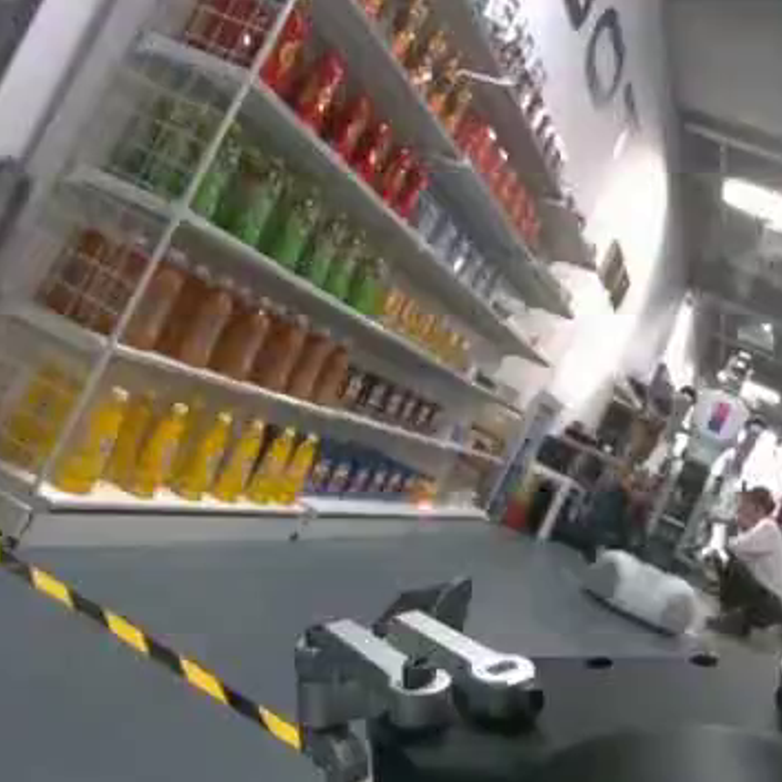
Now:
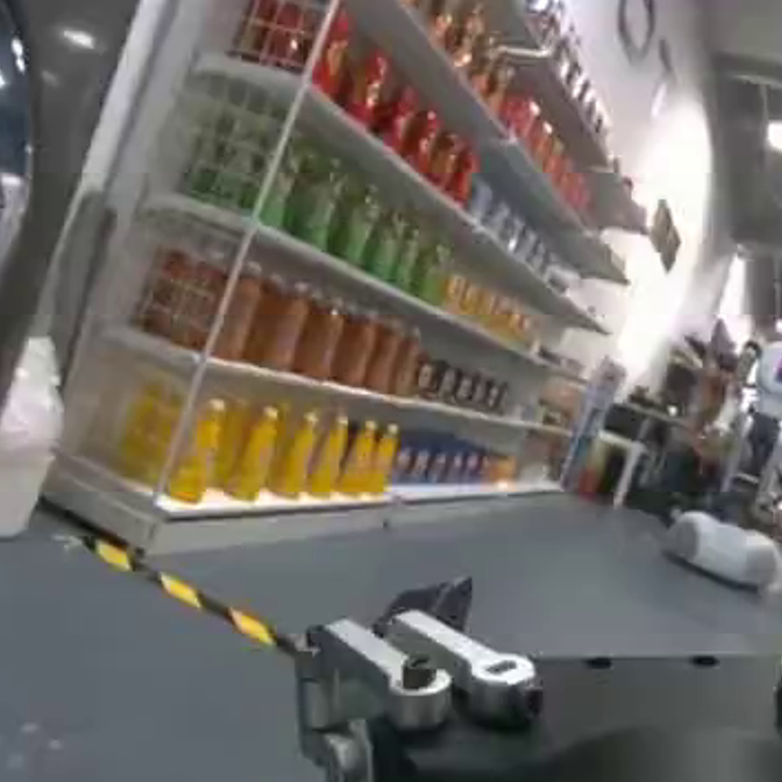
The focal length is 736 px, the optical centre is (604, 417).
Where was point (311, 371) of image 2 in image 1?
[229, 369]
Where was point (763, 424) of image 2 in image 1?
[693, 469]
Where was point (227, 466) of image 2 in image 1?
[124, 459]
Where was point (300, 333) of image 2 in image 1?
[221, 329]
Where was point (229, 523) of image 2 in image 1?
[118, 520]
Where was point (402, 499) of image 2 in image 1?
[315, 511]
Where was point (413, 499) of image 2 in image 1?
[327, 512]
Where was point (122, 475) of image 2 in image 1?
[3, 458]
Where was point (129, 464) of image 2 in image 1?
[12, 447]
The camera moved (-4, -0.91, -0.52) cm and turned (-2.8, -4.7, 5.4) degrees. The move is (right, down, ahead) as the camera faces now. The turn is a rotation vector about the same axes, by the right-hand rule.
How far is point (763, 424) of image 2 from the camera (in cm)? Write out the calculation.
Match in image 1: (693, 469)
Lens distortion: small
Corrected for the turn = (693, 469) rotated by (2.8, 4.7, -5.4) degrees = (758, 422)
Disparity in x = 758 - 763 = -5 px, too small to triangulate
Estimated depth: about 441.8 cm
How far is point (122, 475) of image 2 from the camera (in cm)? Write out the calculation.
Match in image 1: (3, 458)
Lens distortion: too large to triangulate
Estimated depth: about 162.1 cm
